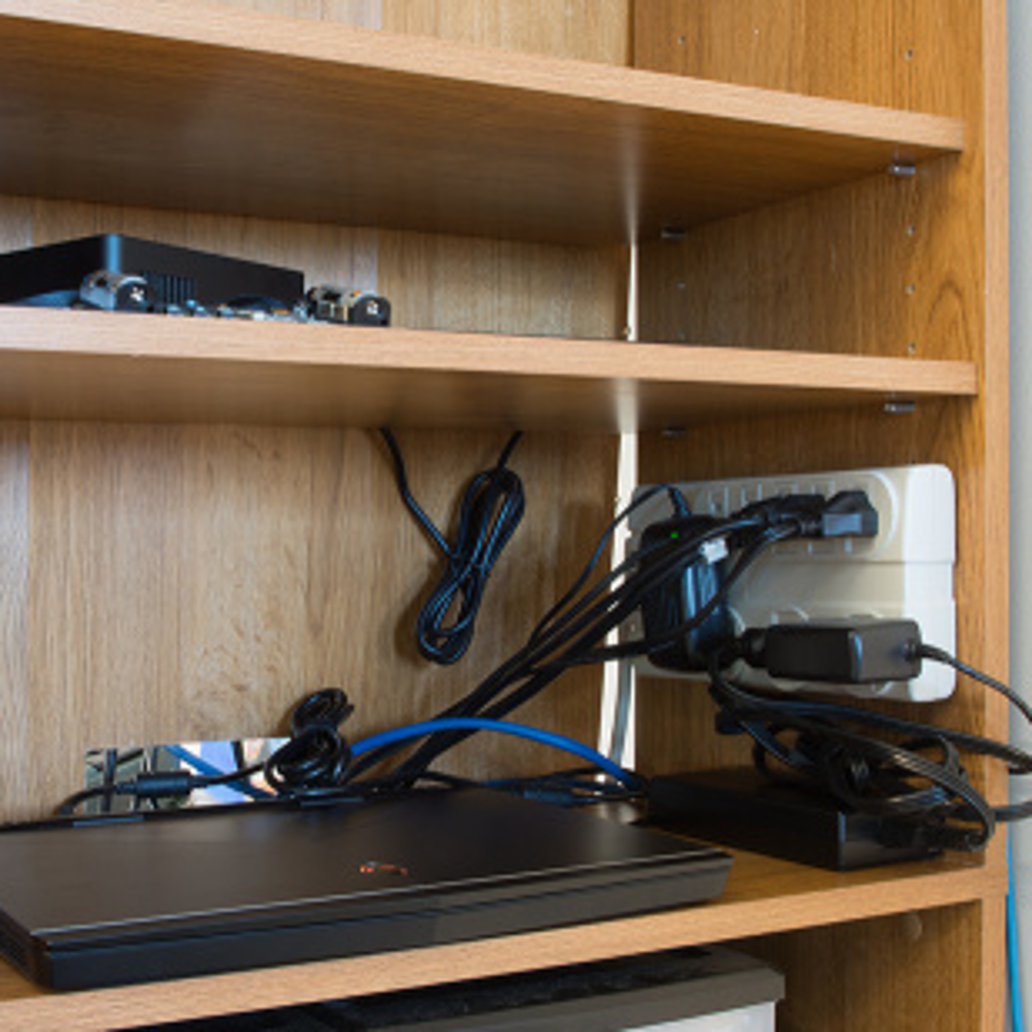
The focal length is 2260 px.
> When you look at this picture and think about how far things are from the camera, which would you say is nearer, the black set-top box or the white power adapter?
The black set-top box
> How far would I have to move to get from the black set-top box located at (111, 258) to the white power adapter located at (839, 566) in a straight line, in inches? Roughly is fine. Say it as you would aloud.
Eighteen inches
